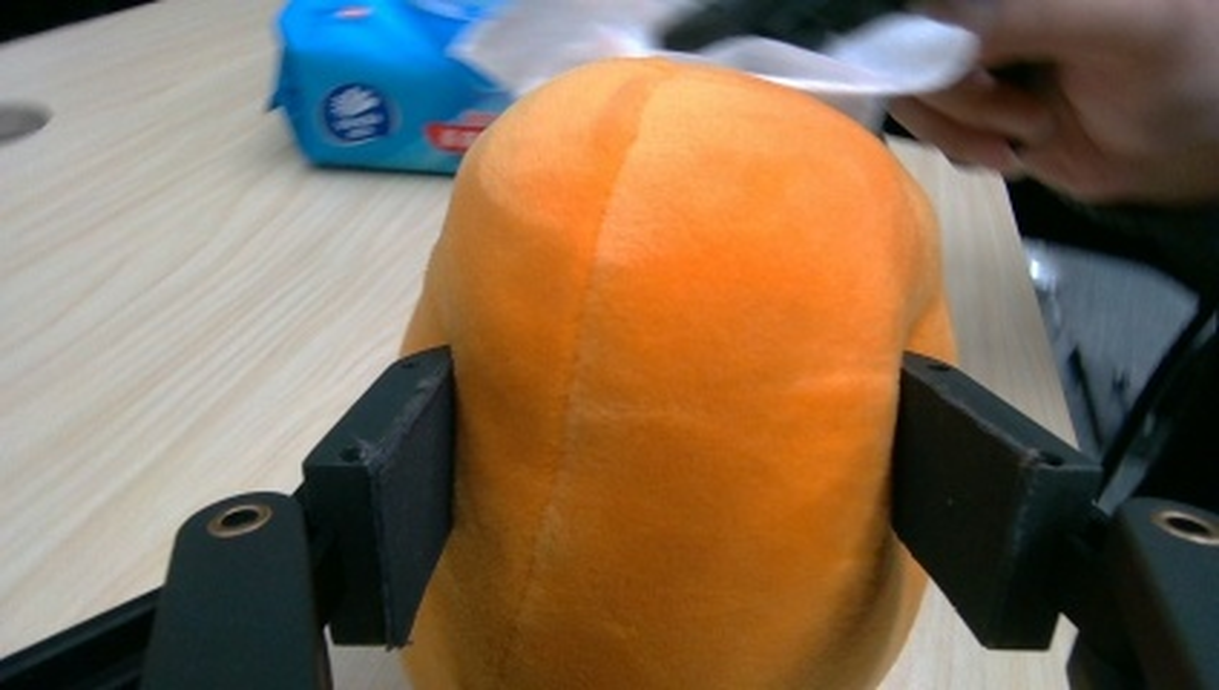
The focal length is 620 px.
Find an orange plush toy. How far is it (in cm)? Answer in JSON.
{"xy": [682, 294], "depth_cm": 7.1}
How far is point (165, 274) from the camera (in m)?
0.244
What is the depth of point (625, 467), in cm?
7.2
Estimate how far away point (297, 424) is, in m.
0.200
